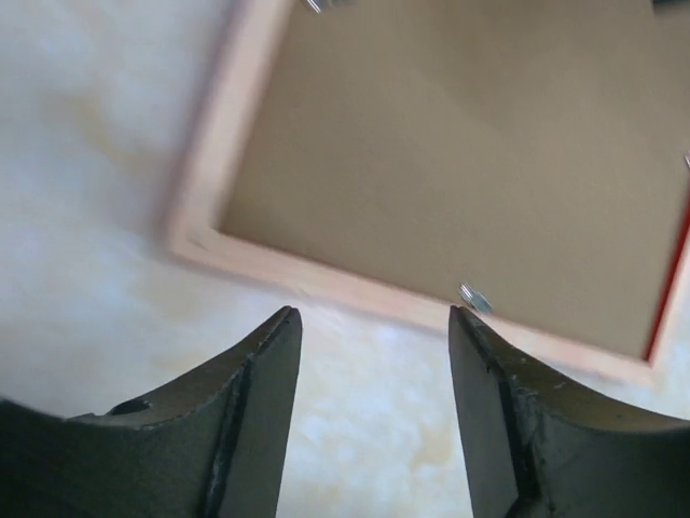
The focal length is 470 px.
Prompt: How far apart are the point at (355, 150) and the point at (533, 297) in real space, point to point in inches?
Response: Around 5.9 inches, point to point.

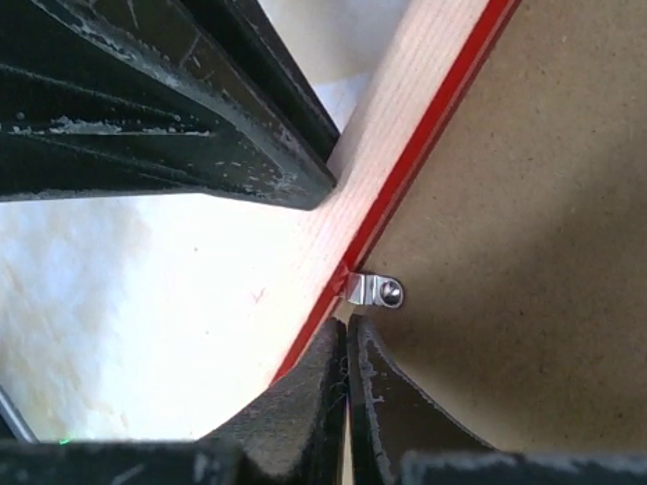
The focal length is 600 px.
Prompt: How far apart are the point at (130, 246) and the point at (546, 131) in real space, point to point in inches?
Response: Around 6.5 inches, point to point.

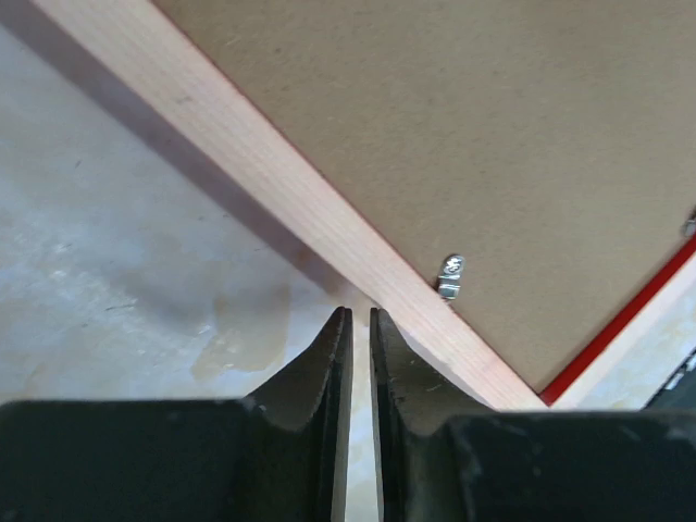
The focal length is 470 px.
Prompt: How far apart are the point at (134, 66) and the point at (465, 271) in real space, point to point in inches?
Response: Around 4.7 inches, point to point.

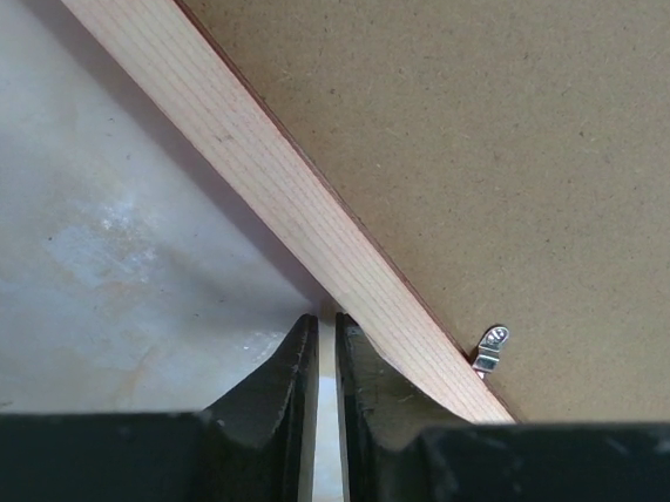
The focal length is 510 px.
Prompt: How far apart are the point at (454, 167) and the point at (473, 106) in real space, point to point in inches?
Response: Around 0.6 inches, point to point.

